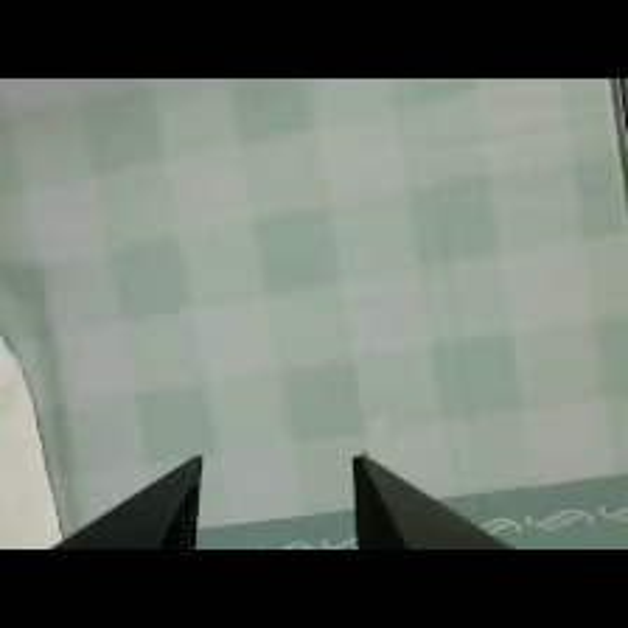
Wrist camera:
Q: In this picture, how far from the camera is point (500, 208)? Report lengths in millimeters.
A: 322
Q: From where this photo was taken, how far away is point (349, 385)? Report lengths in millimeters.
A: 336
Q: Give me the direct distance from point (287, 166) to point (500, 208). Report lengths in millimeters.
A: 109
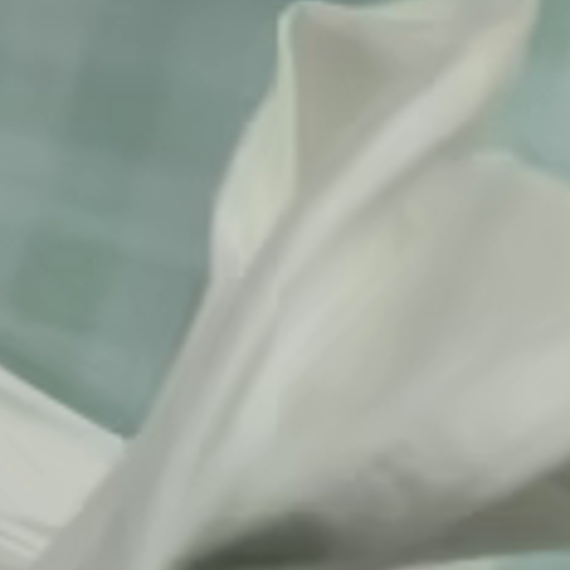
Q: In this picture, how far from the camera is point (36, 90)? Report lengths in millimeters.
A: 496
Q: From where this photo was taken, how far away is point (56, 382)? Report lengths in millimeters.
A: 452
Q: Give me the direct distance from point (26, 470) to point (168, 323). Report lengths in millimeters.
A: 83
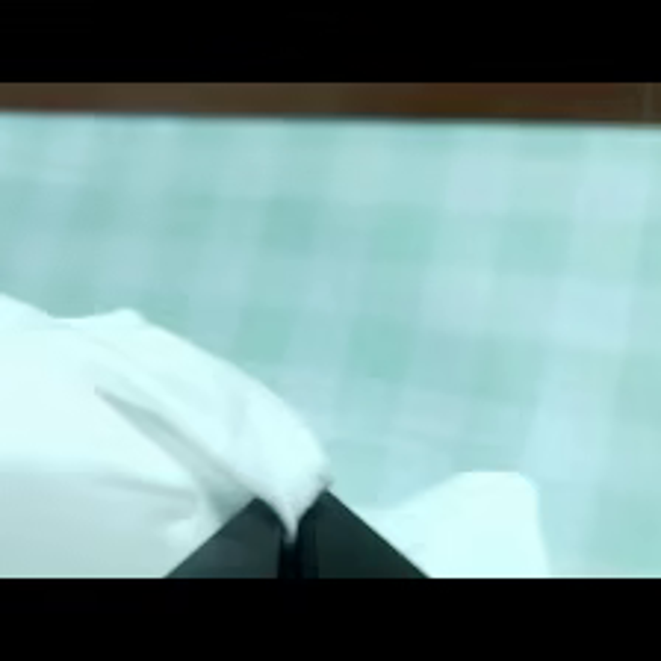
Q: In this picture, how far from the camera is point (591, 340)? Report lengths in millimeters.
A: 375
Q: From where this photo was taken, how far away is point (559, 193)? Report lengths in millimeters.
A: 397
Q: Give me the direct distance from point (417, 151) to point (264, 352). Report lengths in millimeters.
A: 161
